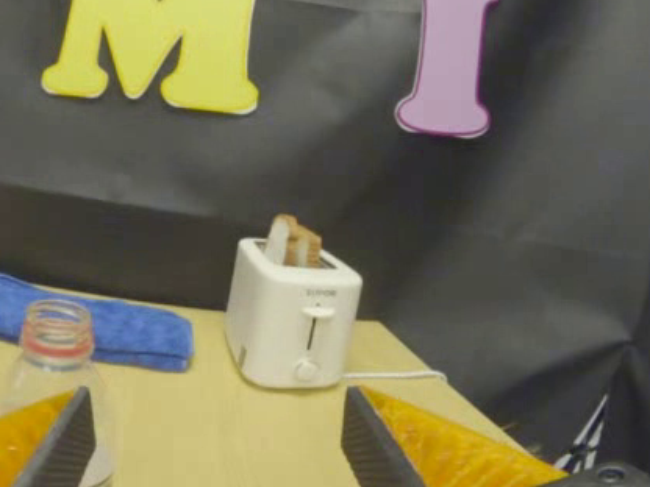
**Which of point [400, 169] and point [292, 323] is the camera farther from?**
Point [400, 169], I'd say.

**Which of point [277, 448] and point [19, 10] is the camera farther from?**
Point [19, 10], I'd say.

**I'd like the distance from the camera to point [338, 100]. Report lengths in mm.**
It's about 723 millimetres away.

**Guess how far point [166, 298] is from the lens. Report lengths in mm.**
Point [166, 298] sits about 783 millimetres away.

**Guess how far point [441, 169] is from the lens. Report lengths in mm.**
Point [441, 169] sits about 767 millimetres away.

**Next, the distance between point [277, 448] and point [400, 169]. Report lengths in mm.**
Just about 497 millimetres.

